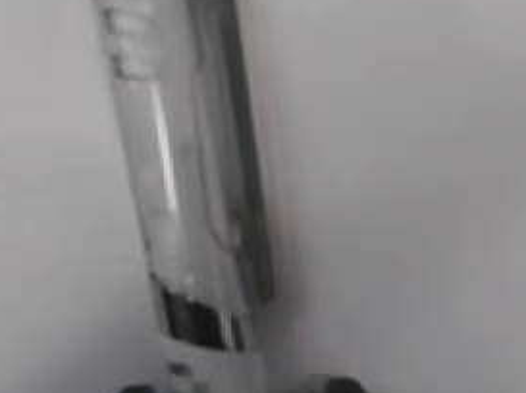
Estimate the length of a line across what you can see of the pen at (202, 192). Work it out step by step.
Actual size ≈ 1.4 cm
Edges: (135, 206), (259, 182)
Apparent size = √((259 − 135)² + (206 − 182)²) = 126 px
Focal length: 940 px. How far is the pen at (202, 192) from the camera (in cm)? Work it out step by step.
Depth = focal length × actual size / apparent size = 940 × 1.4 / 126 = 10.4 cm
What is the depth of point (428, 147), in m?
0.12
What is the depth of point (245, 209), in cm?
10.3
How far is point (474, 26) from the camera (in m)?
0.11
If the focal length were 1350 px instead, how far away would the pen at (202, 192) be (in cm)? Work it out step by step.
Depth = focal length × actual size / apparent size = 1350 × 1.4 / 126 = 15.0 cm
